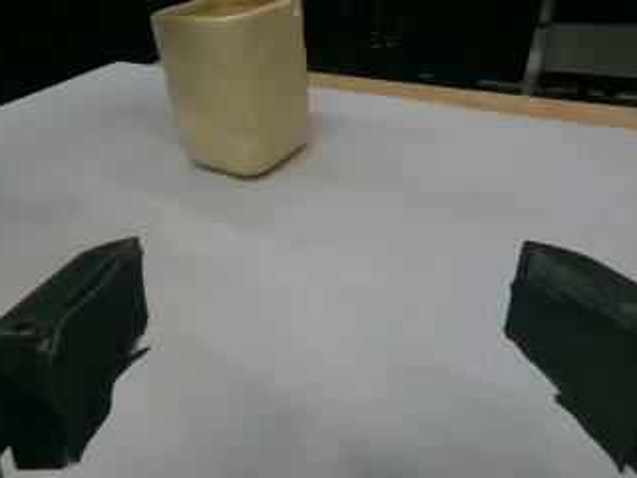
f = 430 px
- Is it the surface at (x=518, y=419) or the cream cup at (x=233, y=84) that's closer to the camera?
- the surface at (x=518, y=419)
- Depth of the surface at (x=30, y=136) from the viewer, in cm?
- 41.8 cm
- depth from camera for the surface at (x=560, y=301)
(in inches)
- 3.2 in
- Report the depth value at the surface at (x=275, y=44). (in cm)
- 27.7 cm
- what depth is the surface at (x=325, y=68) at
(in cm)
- 158.8 cm
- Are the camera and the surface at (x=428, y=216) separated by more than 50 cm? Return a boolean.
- false
